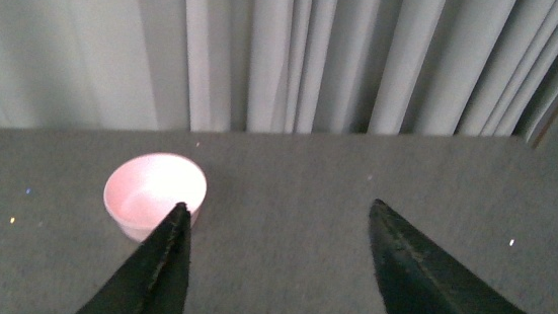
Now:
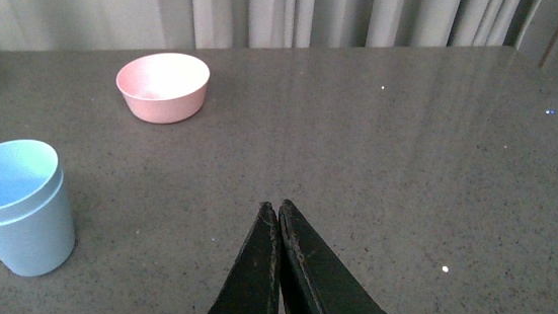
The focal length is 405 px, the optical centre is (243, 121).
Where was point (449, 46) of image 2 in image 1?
[456, 134]
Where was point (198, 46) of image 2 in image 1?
[194, 128]
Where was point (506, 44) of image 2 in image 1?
[515, 133]
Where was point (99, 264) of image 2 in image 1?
out of view
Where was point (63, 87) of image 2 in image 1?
[45, 184]
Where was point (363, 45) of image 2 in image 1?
[366, 127]
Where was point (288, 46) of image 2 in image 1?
[288, 130]
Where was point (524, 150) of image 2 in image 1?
[541, 289]
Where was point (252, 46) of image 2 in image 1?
[251, 129]
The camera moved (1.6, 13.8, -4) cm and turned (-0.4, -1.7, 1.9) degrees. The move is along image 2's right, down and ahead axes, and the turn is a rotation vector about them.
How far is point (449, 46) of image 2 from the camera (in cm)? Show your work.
Same point in image 1: (456, 134)
Lens distortion: small
With the camera's turn undone = (456, 134) rotated by (0.4, 1.7, -1.9) degrees = (472, 124)
Parallax in y = 124 − 46 = 78 px
Pixels from centre = 124 − 121 = 3 px
Depth = (focal length × move down − pixels from centre × move ahead) / parallax = (405 × 13.8 − 3 × (-4)) / 78 = (5589 − (-12)) / 78 = 5601 / 78 = 71.8 cm
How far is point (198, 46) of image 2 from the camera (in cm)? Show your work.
Same point in image 1: (194, 128)
Lens distortion: small
With the camera's turn undone = (194, 128) rotated by (0.4, 1.7, -1.9) degrees = (206, 127)
Parallax in y = 127 − 46 = 81 px
Pixels from centre = 127 − 121 = 6 px
Depth = (focal length × move down − pixels from centre × move ahead) / parallax = (405 × 13.8 − 6 × (-4)) / 81 = (5589 − (-24)) / 81 = 5613 / 81 = 69.3 cm
